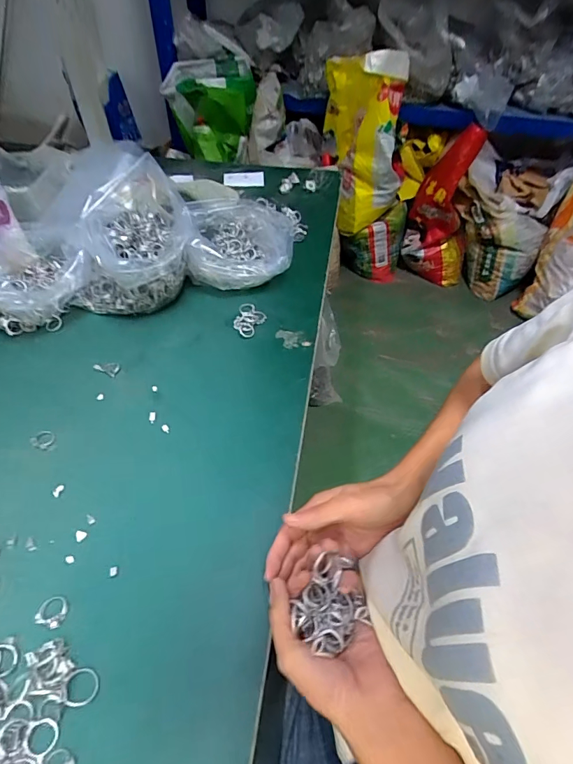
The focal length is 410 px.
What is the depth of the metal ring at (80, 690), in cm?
29.7
